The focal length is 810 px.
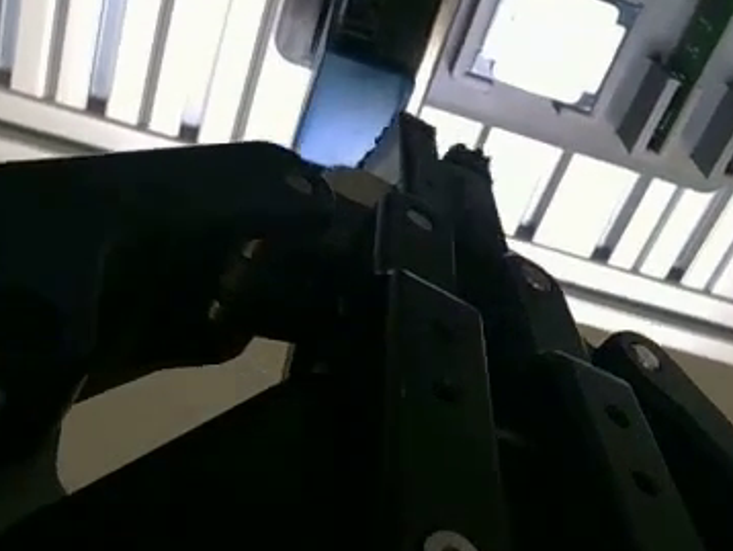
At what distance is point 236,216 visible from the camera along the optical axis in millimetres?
102

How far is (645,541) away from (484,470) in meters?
0.017

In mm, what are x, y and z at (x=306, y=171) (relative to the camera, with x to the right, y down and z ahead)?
(-9, -15, 119)

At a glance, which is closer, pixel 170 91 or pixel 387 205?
pixel 387 205

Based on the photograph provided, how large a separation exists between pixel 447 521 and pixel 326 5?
0.271m

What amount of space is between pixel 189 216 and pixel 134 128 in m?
0.275

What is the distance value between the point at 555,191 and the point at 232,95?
149 mm

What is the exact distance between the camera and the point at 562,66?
0.309 meters

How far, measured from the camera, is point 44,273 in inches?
3.14

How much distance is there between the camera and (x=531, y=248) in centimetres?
38.0

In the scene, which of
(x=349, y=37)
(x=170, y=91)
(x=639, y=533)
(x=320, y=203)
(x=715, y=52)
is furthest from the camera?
(x=170, y=91)

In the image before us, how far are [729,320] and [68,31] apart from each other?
0.335 meters

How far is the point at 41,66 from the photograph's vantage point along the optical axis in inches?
13.30

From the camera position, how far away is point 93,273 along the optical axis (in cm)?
8.3

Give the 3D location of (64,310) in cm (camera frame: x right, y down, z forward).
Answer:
(-2.8, 0.3, 7.7)

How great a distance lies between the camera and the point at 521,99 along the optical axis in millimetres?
329

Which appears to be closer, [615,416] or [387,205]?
[615,416]

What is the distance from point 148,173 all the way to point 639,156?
0.858 ft

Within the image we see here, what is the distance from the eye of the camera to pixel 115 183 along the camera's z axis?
3.80 inches

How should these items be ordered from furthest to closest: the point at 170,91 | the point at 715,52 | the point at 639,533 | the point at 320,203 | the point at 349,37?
the point at 170,91 > the point at 715,52 > the point at 349,37 > the point at 320,203 > the point at 639,533

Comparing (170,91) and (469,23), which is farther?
(170,91)

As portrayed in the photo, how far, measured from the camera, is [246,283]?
4.19 inches

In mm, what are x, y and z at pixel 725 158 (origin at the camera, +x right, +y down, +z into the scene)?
(145, -47, 318)
